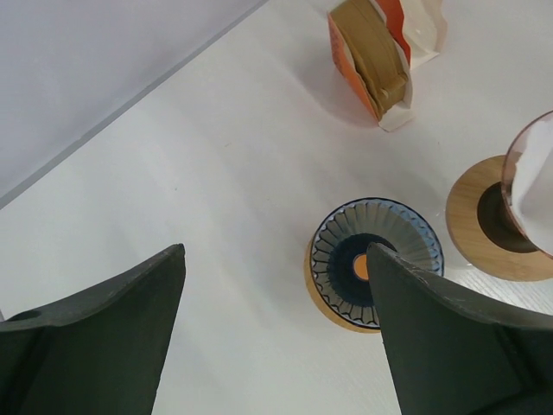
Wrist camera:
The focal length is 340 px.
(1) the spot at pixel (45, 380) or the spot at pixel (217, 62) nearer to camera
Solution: the spot at pixel (45, 380)
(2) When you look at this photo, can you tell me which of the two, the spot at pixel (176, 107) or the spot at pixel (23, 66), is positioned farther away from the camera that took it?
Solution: the spot at pixel (176, 107)
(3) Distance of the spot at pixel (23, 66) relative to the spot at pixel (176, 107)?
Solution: around 210mm
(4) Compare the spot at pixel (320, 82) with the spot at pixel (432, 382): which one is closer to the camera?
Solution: the spot at pixel (432, 382)
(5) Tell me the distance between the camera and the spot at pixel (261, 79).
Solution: around 559mm
